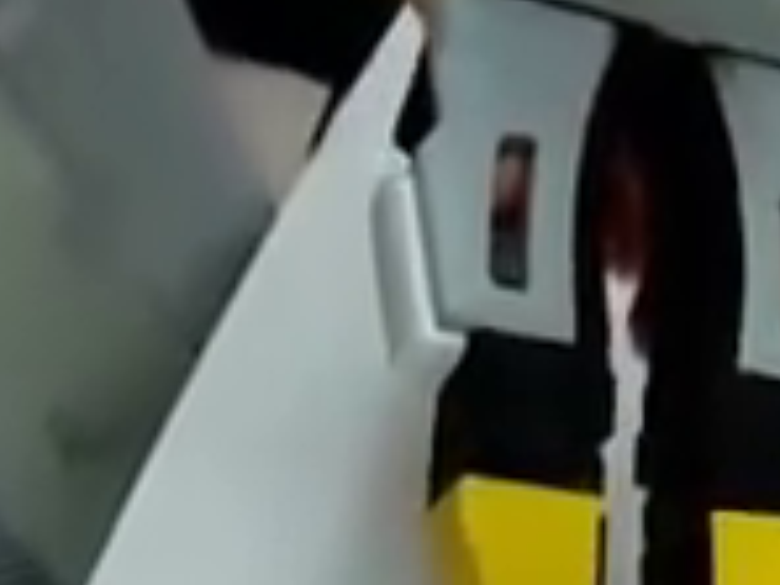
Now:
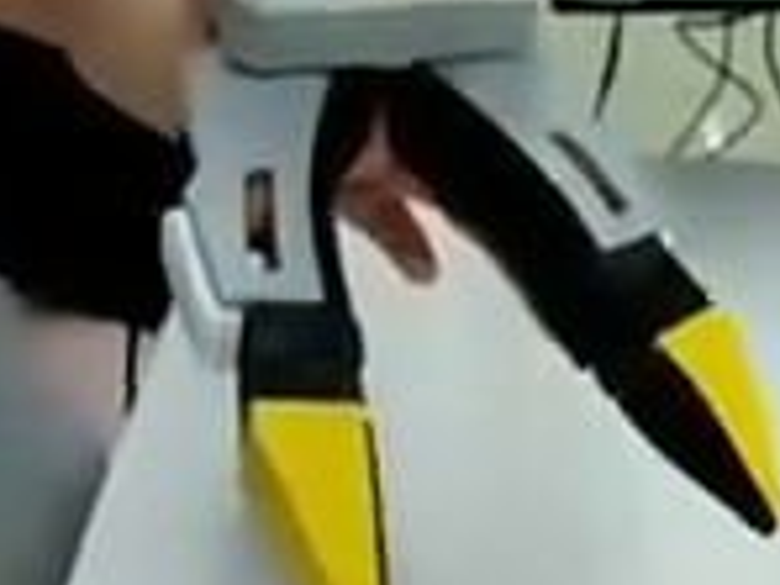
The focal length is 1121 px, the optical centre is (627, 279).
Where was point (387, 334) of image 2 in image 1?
hidden
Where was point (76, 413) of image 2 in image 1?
[253, 155]
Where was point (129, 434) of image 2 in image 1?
[303, 183]
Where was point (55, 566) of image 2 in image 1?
[203, 303]
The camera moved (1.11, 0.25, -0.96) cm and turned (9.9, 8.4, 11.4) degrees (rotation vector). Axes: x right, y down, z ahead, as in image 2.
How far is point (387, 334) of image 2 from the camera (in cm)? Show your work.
Match in image 1: hidden, so can't triangulate
Depth by eye ≈ 44.6 cm
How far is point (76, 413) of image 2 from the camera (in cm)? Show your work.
Match in image 1: (253, 155)
Lens distortion: too large to triangulate
Depth by eye ≈ 35.4 cm
